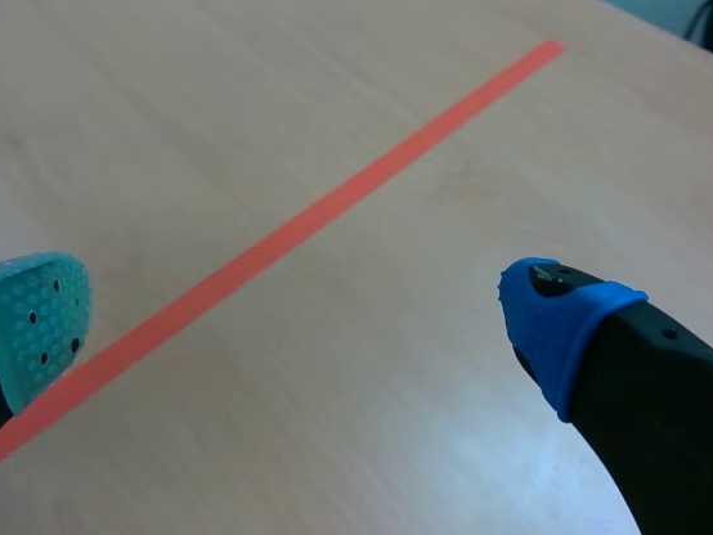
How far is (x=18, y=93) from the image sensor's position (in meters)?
0.419

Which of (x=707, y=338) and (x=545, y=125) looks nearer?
(x=707, y=338)

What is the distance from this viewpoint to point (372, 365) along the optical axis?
30.6 cm

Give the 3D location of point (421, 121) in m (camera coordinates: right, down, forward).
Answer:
(0.053, -0.120, 0.413)

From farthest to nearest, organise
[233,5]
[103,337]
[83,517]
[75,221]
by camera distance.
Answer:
[233,5], [75,221], [103,337], [83,517]

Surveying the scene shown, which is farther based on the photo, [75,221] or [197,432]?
[75,221]

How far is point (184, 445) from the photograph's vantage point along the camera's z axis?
0.912ft

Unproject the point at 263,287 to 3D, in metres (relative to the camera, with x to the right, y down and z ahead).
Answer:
(-0.062, 0.013, 0.331)

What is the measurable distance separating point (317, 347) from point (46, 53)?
1.255 feet

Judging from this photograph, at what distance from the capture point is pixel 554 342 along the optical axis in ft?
0.313

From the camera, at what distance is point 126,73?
435 millimetres

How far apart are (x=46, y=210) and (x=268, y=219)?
16.2cm

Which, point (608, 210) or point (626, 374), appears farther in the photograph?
point (608, 210)

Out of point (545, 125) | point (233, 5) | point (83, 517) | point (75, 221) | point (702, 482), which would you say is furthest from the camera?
point (233, 5)

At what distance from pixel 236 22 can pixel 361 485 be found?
0.425m

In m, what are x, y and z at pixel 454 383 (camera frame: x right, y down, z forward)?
(0.058, 0.069, 0.302)

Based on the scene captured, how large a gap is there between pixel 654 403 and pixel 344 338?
0.246 metres

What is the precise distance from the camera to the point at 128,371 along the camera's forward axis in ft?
0.978

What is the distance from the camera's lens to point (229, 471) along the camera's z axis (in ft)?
0.893

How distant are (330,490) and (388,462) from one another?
0.035m

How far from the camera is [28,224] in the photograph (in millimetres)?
350

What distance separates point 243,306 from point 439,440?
14.5cm

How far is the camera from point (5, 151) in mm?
385
